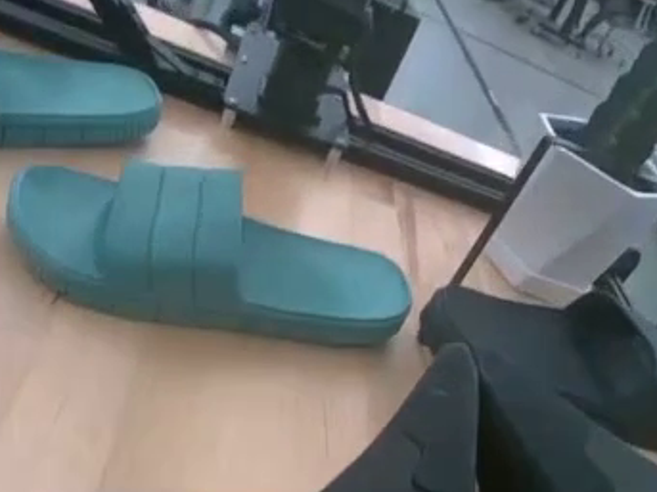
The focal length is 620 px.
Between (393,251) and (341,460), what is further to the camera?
(393,251)

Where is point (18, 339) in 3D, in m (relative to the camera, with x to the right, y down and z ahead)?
(-0.159, 0.049, 0.340)

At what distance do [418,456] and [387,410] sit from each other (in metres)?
0.346

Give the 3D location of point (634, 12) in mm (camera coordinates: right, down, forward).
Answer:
(2286, -1747, 4535)

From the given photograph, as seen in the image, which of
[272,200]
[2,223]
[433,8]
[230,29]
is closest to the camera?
[2,223]

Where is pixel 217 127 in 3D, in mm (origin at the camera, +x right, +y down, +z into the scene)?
(-98, -106, 585)

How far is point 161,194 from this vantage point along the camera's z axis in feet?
1.278

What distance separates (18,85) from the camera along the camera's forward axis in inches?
18.19

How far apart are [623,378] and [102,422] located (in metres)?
0.307

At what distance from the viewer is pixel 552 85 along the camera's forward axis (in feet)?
13.710

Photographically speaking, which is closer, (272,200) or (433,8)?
(272,200)

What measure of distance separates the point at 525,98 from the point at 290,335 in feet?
12.131

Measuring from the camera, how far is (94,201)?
1.334ft

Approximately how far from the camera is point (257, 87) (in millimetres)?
613

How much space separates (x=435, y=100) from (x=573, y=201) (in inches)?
109.42

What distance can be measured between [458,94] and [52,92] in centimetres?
316.0

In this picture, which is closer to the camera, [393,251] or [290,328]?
[290,328]

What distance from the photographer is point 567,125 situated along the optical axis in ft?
1.856

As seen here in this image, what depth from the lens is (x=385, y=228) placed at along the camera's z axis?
0.567 m

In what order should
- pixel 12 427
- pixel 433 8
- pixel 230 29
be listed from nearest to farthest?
pixel 12 427, pixel 230 29, pixel 433 8

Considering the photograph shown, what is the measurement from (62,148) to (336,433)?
0.281 m

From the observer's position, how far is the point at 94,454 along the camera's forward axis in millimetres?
307

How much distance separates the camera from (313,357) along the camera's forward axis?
1.350 ft
